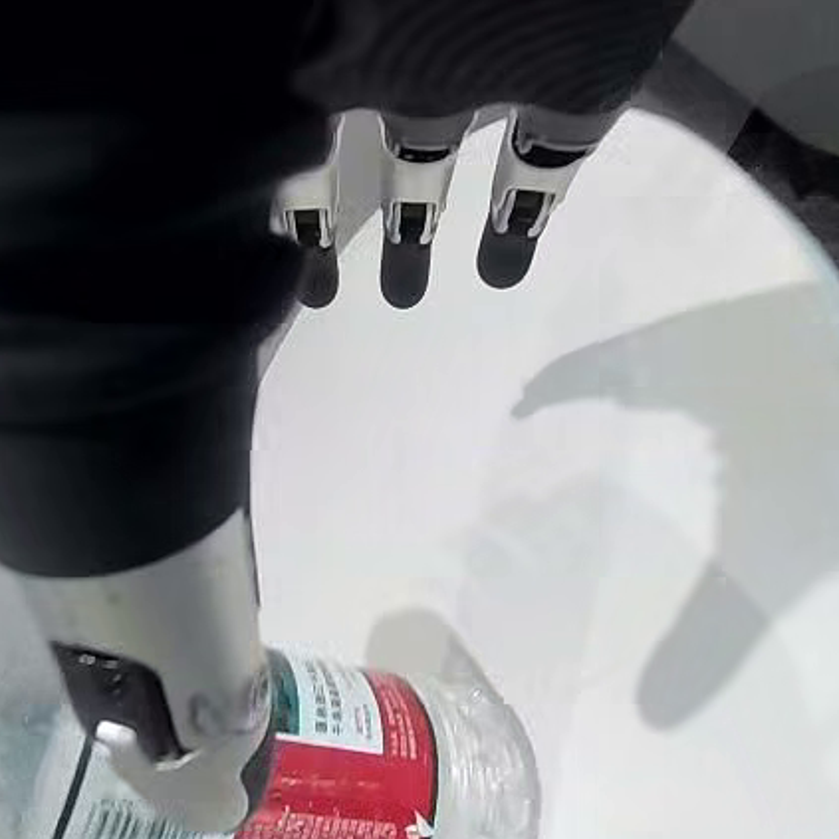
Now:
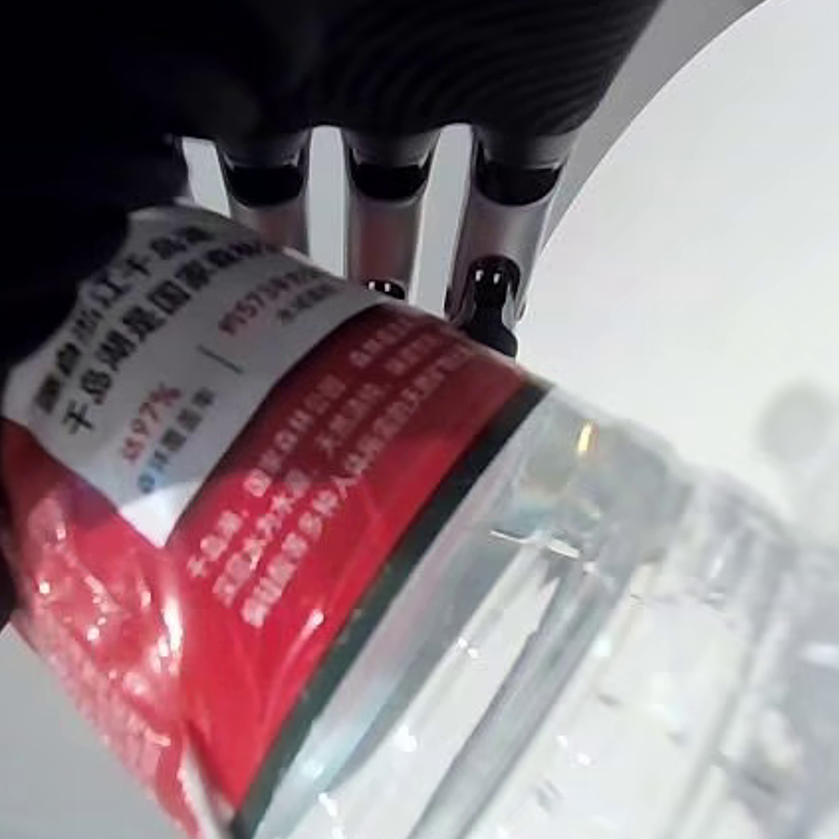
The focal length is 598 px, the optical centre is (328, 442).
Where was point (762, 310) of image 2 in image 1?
[439, 517]
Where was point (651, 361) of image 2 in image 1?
[342, 548]
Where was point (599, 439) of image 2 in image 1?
moved
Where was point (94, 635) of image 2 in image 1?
moved
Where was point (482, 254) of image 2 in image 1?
moved
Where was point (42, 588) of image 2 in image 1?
moved
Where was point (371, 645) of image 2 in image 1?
out of view
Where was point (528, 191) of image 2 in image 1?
on the gripper
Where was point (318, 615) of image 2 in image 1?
out of view
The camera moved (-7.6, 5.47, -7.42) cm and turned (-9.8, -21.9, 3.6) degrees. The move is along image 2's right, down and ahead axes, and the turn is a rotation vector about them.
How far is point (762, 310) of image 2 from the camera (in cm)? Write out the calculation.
In image 1: (439, 517)
Lens distortion: small
Corrected for the turn = (439, 517) rotated by (9.8, 21.9, -3.6) degrees = (709, 401)
Shift in y = 401 - 310 = 91 px
Pixels from centre = 401 - 442 = -41 px
Depth = (focal length * move down - pixels from centre * move ahead) / shift = (598 * 5.47 - (-41) * (-7.42)) / 91 = (3271.06 - 304.22) / 91 = 2966.84 / 91 = 32.6 cm
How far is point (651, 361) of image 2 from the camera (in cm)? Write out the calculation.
In image 1: (342, 548)
Lens distortion: small
Corrected for the turn = (342, 548) rotated by (9.8, 21.9, -3.6) degrees = (587, 439)
Shift in y = 439 - 361 = 78 px
Pixels from centre = 439 - 442 = -3 px
Depth = (focal length * move down - pixels from centre * move ahead) / shift = (598 * 5.47 - (-3) * (-7.42)) / 78 = (3271.06 - 22.26) / 78 = 3248.8 / 78 = 41.7 cm
